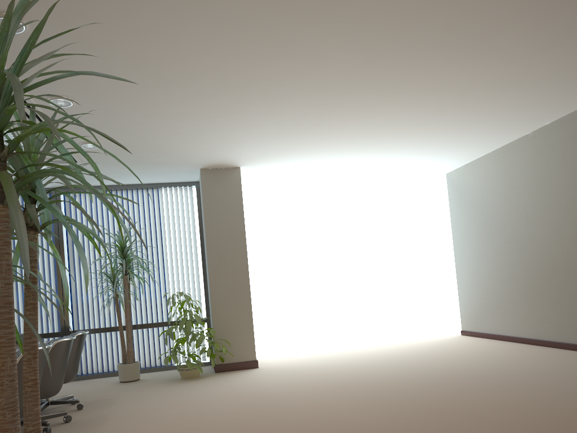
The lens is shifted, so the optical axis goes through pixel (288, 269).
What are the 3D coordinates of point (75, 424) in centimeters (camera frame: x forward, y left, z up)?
(485, 208, -151)

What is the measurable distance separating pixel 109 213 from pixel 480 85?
19.0ft

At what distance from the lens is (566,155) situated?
21.0 ft

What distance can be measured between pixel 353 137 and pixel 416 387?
10.8 ft

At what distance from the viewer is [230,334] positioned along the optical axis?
24.2ft

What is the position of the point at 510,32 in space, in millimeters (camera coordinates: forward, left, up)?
(4020, -1794, 1916)

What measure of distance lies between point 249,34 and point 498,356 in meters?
5.12

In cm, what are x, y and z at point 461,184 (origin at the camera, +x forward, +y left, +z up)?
(889, -310, 151)

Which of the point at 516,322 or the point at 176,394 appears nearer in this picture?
the point at 176,394

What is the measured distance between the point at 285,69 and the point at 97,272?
509 cm

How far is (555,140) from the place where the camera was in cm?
658

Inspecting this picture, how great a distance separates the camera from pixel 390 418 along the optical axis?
4098mm

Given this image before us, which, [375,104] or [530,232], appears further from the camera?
[530,232]

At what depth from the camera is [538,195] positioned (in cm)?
697

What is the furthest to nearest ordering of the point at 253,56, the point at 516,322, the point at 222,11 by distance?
1. the point at 516,322
2. the point at 253,56
3. the point at 222,11

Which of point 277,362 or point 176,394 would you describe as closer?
point 176,394

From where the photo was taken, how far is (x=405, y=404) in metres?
4.49

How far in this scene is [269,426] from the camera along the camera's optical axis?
13.7 ft

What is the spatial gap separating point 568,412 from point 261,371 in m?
4.16

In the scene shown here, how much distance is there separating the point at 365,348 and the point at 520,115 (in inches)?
172

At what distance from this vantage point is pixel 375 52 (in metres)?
4.16

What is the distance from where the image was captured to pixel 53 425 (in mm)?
4883

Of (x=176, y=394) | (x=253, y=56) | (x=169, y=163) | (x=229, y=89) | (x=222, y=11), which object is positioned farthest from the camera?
(x=169, y=163)
